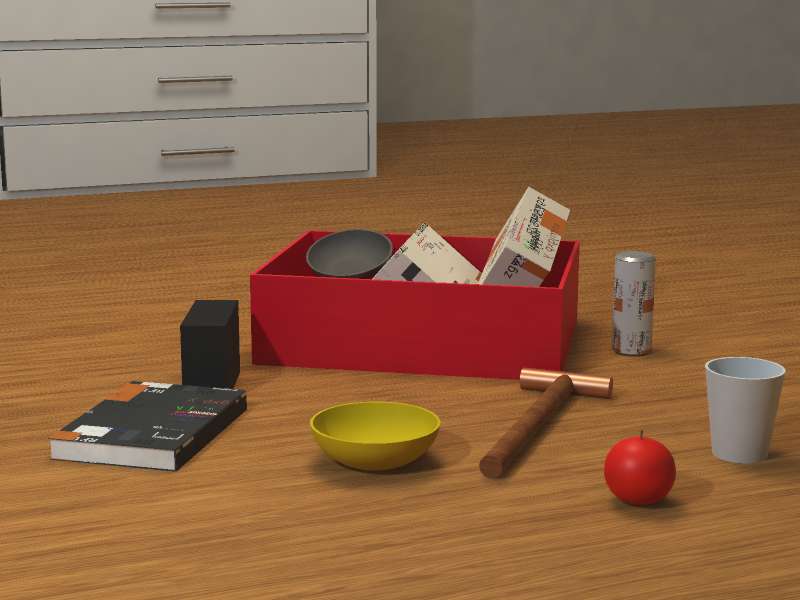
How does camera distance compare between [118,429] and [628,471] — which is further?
[118,429]

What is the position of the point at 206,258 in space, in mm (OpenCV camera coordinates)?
(-336, -72, 2515)

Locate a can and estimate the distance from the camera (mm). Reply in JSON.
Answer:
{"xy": [633, 303], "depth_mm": 1903}

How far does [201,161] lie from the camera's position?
3210mm

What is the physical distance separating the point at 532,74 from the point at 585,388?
114.99 inches

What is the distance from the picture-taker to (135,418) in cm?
159.8

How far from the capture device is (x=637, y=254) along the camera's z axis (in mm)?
1915

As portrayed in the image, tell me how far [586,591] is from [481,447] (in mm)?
366

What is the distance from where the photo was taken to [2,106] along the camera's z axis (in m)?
3.03

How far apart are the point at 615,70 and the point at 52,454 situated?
340.4 centimetres

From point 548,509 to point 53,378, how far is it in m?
0.72

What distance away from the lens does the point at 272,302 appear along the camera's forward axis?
186.1cm

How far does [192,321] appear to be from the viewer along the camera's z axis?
1723 mm

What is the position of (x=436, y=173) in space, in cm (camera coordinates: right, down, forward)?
(8.7, -30.0, 343.8)

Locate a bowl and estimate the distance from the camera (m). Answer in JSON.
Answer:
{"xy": [350, 254], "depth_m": 2.054}

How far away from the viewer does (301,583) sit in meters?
1.24

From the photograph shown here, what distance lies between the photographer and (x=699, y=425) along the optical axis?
1.65 meters

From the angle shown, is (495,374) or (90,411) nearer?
(90,411)

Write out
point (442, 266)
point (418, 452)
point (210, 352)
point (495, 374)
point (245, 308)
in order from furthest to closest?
point (245, 308)
point (442, 266)
point (495, 374)
point (210, 352)
point (418, 452)
